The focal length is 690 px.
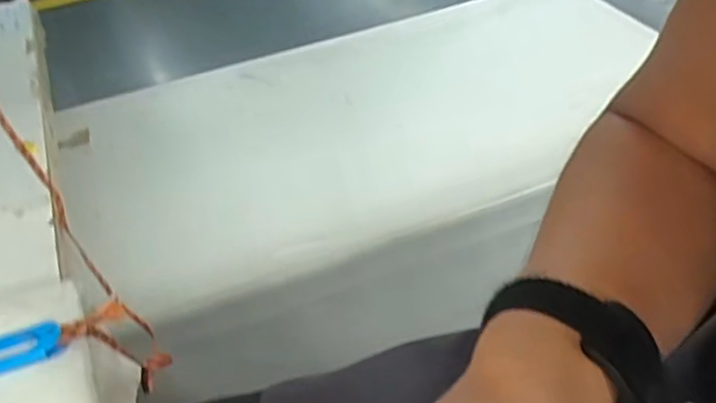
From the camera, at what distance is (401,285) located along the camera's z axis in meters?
0.743

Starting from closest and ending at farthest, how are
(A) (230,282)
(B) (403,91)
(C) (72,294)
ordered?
(C) (72,294) → (A) (230,282) → (B) (403,91)

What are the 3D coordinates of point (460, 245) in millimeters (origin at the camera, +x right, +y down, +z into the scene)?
(111, 47, 747)

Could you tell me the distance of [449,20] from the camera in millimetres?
1047

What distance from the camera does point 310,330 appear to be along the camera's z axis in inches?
28.12

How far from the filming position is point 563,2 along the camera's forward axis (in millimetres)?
1104

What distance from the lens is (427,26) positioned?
3.419 ft

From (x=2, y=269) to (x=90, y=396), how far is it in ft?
0.482

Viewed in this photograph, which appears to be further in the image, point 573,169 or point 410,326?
point 410,326

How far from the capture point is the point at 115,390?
37.3 centimetres

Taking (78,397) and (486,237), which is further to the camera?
(486,237)

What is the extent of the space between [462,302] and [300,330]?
19.4 cm

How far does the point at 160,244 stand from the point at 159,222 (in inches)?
1.74

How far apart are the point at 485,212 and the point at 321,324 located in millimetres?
212

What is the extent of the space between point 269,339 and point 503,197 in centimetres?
29.1

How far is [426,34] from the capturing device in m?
1.020

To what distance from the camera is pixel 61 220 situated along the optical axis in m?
0.447

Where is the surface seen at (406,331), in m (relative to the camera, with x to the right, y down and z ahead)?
(0.054, 0.145, 0.768)

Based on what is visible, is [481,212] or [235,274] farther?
[481,212]

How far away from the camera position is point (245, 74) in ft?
3.149

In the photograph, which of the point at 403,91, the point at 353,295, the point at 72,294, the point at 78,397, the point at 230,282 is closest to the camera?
the point at 78,397

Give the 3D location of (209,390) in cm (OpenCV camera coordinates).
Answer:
(-14.8, 19.0, 67.9)

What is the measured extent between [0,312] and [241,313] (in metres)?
0.344
